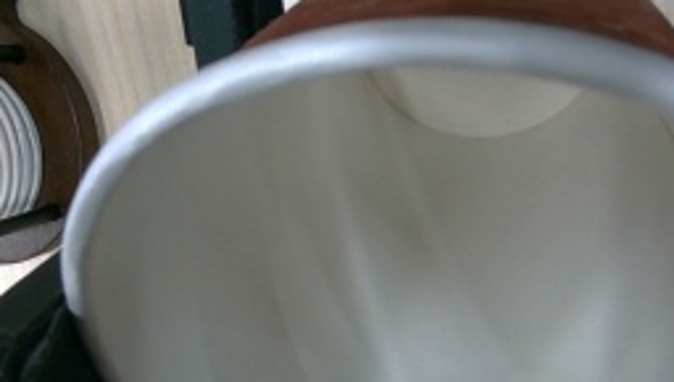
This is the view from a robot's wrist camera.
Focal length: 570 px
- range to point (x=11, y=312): 2.5 in
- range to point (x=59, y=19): 9.5 in
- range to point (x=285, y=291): 3.8 in
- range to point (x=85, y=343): 2.7 in
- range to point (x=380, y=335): 4.0 in
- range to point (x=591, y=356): 3.6 in
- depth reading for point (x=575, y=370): 3.6 in
